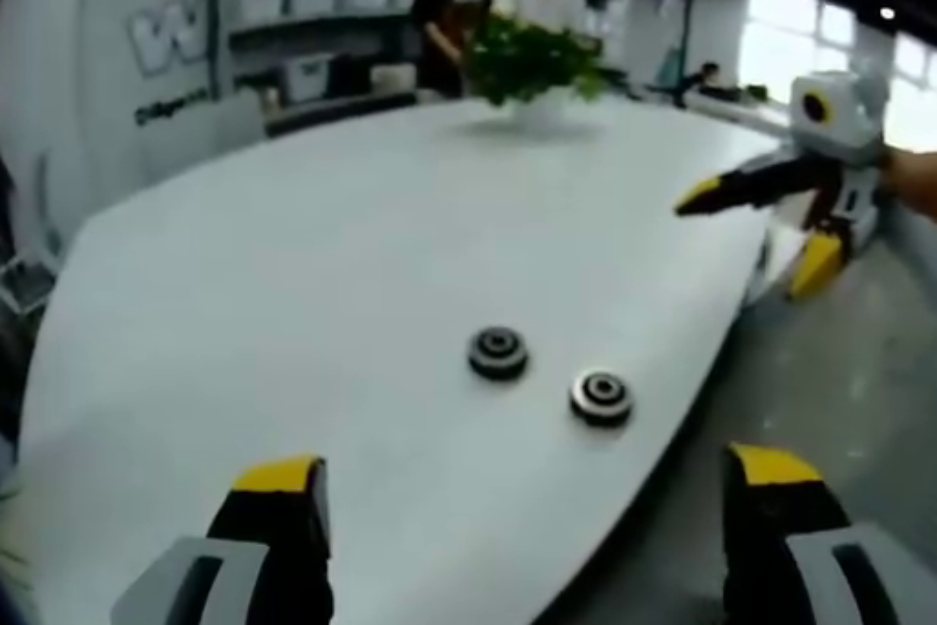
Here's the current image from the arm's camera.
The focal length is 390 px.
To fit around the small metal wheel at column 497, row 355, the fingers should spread 0.042 meters.
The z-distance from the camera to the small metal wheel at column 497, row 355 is 0.270 meters.
